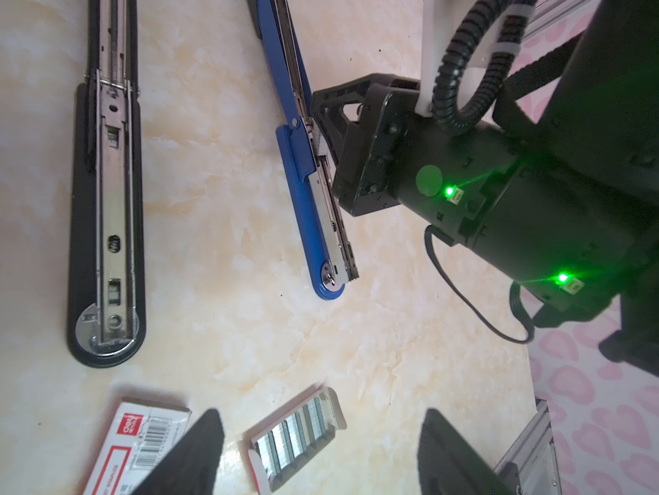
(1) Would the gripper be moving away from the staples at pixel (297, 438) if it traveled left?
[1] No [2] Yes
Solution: 1
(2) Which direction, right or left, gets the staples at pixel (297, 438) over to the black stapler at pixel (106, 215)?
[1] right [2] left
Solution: 2
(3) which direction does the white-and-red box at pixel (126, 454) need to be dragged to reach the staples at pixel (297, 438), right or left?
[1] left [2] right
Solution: 2
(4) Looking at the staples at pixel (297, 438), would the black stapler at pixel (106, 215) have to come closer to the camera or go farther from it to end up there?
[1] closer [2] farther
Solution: 2
